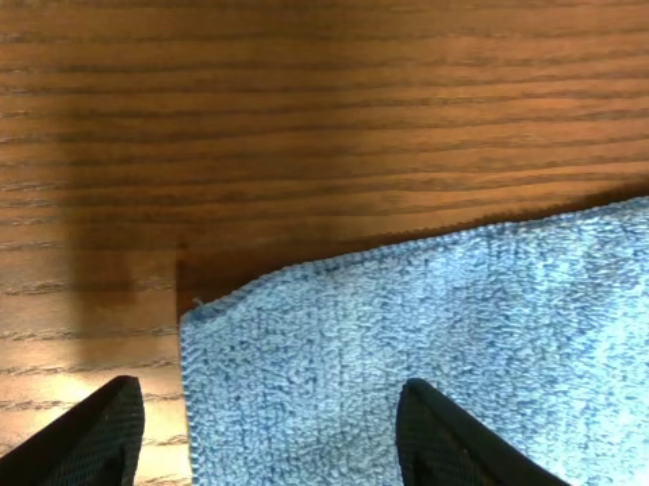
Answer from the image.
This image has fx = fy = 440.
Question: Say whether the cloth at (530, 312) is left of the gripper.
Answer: Nope.

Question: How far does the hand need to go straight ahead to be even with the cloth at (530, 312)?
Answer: 38 millimeters.

